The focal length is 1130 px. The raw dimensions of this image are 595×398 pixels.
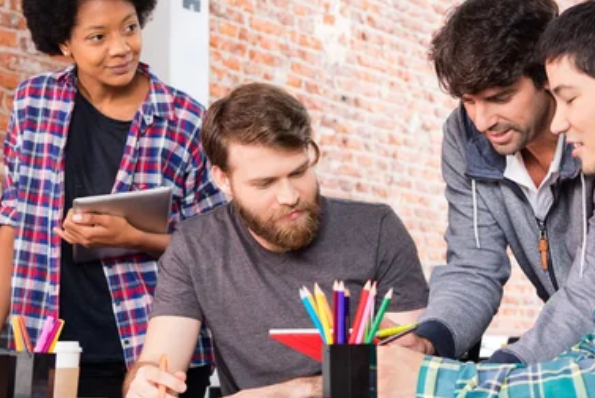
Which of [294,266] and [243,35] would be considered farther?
[243,35]

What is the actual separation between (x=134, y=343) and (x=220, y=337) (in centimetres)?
41

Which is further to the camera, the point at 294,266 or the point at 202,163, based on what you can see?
the point at 202,163

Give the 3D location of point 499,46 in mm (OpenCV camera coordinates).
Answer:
(380, -286, 2140)

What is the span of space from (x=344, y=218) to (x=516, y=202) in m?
0.37

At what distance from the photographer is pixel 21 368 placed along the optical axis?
1735 millimetres

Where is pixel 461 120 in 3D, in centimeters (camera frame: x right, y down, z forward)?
(35, -16, 240)

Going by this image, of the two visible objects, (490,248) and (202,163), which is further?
(202,163)

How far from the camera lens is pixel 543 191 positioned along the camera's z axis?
220 cm

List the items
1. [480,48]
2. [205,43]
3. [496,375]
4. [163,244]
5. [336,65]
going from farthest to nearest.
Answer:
[336,65], [205,43], [163,244], [480,48], [496,375]

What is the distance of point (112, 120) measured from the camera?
2.83 metres

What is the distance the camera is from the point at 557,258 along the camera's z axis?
2241mm

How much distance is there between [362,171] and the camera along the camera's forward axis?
604 centimetres

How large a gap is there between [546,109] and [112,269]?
1.10m

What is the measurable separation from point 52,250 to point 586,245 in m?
1.30

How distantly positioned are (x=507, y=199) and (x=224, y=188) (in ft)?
2.01

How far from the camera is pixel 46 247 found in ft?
8.95

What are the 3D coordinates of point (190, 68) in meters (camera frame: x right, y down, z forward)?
(-0.43, -0.53, 4.62)

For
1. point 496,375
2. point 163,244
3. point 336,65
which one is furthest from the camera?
point 336,65

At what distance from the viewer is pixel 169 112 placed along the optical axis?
2.80 meters

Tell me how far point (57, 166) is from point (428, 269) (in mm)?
3967

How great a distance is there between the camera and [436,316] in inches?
83.3

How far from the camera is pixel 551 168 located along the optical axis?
2167mm
